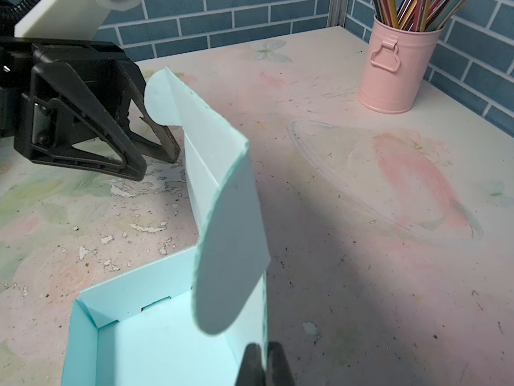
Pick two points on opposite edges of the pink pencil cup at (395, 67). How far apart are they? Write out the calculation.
Actual size ≈ 8.5 cm
Edge pixels: (365, 60), (423, 74)
Size in the image = √((423 - 365)² + (74 - 60)²) = 60 px
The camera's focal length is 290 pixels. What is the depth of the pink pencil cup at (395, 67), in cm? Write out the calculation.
Distance from the camera = focal length · actual size / size in the image = 290 · 8.5 / 60 = 41.1 cm
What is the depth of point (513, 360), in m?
0.241
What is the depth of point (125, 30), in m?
0.614
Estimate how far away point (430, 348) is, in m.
0.247
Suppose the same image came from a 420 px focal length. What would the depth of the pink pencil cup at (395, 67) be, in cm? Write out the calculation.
Distance from the camera = focal length · actual size / size in the image = 420 · 8.5 / 60 = 59.5 cm
